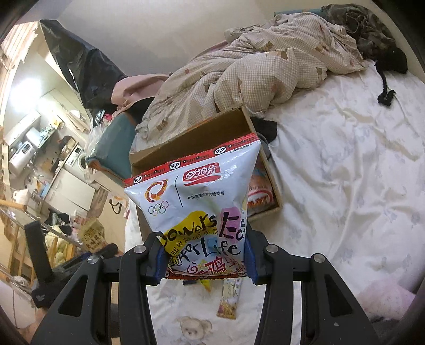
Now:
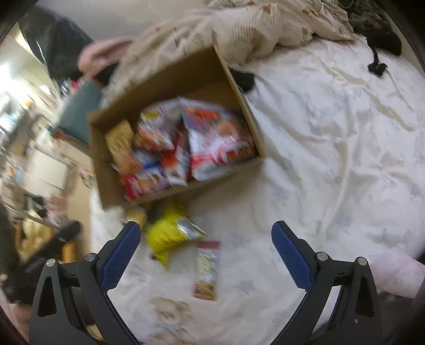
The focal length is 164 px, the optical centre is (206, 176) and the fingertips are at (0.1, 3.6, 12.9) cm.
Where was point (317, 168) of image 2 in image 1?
[326, 210]
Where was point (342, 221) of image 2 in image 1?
[345, 254]
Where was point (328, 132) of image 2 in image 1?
[337, 177]
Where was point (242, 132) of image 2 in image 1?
[263, 184]
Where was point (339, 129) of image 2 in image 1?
[348, 173]
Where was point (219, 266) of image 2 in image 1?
[241, 291]
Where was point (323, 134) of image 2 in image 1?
[333, 180]
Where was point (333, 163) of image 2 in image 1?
[340, 205]
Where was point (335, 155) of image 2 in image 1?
[342, 198]
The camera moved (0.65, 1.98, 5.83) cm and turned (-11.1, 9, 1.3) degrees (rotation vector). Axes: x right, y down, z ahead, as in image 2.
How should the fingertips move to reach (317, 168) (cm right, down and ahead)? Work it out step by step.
In image 1: (326, 210)
Lens distortion: too large to triangulate
Estimated depth ≈ 20.2 cm
Right of the camera ≈ 16.6 cm
Down from the camera ≈ -1.2 cm
From the fingertips = (right, down, depth) - fingertips = (16.6, -1.2, 20.2) - (0.1, 3.6, 12.9) = (16.5, -4.8, 7.3) cm
Would the fingertips close on that exact spot? no
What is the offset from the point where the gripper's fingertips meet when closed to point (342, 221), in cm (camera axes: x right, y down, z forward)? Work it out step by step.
In image 1: (345, 254)
Lens distortion: too large to triangulate
Estimated depth ≈ 15.7 cm
Right of the camera ≈ 18.4 cm
Down from the camera ≈ 6.1 cm
From the fingertips = (right, down, depth) - fingertips = (18.4, 6.1, 15.7) - (0.1, 3.6, 12.9) = (18.3, 2.5, 2.8) cm
Would the fingertips close on that exact spot? no
